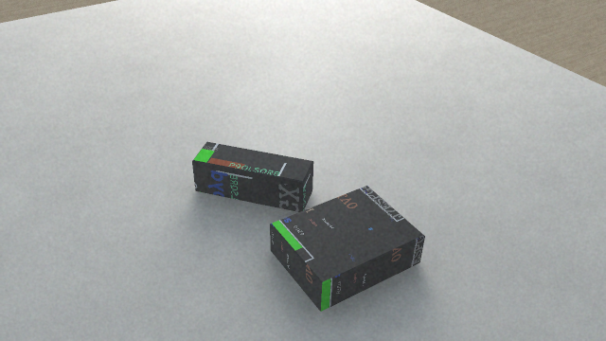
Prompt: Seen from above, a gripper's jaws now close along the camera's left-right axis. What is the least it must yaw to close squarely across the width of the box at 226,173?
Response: Approx. 75 degrees

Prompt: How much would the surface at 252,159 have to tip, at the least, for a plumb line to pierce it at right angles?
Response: Approx. 0 degrees

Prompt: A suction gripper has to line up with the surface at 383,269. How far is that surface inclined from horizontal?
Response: Approx. 90 degrees

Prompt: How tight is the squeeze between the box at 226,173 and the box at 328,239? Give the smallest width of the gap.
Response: Approx. 0.021 metres

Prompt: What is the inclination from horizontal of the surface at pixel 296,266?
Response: Approx. 90 degrees

